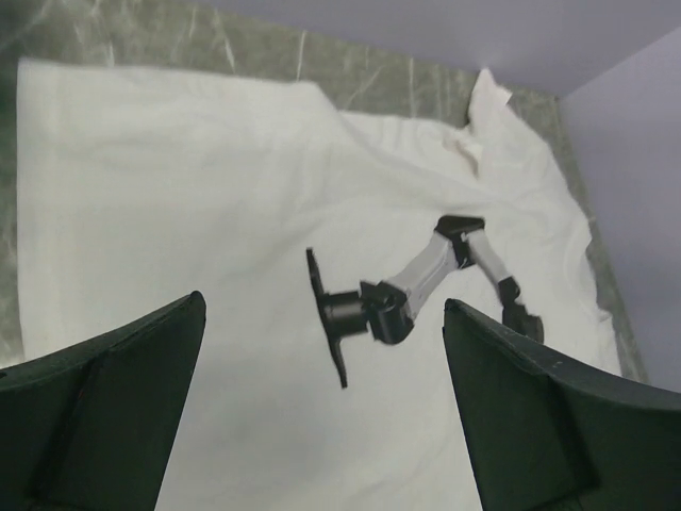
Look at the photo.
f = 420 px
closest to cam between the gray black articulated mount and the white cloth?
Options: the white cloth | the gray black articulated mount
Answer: the white cloth
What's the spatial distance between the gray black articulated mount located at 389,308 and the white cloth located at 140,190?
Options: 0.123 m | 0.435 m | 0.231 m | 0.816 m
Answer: 0.231 m
